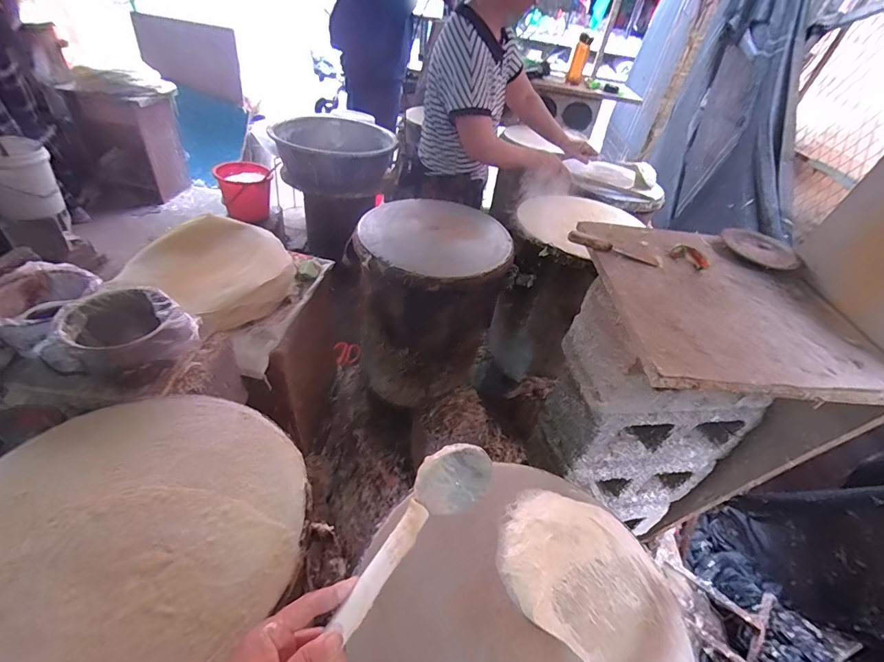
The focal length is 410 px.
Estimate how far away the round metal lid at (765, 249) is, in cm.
85.1
